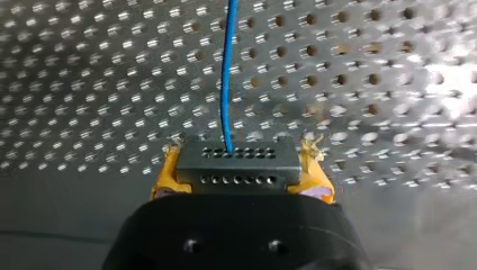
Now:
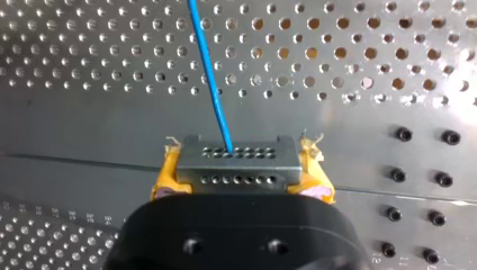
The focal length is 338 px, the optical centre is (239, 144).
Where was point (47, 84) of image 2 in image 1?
out of view
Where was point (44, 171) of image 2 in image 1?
out of view
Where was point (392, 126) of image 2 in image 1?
hidden
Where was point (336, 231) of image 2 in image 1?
on the gripper
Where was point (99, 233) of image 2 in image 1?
out of view
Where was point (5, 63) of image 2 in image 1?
out of view
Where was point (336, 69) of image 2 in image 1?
hidden
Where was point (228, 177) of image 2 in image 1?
moved
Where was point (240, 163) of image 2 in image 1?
moved
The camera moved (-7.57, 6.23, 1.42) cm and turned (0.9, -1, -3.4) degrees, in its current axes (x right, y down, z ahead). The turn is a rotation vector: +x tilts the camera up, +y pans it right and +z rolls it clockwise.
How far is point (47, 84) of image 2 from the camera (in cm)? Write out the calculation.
In image 1: out of view, so can't triangulate
Depth by eye ≈ 31.3 cm
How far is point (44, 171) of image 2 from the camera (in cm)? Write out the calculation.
In image 1: out of view, so can't triangulate
Depth by eye ≈ 33.3 cm
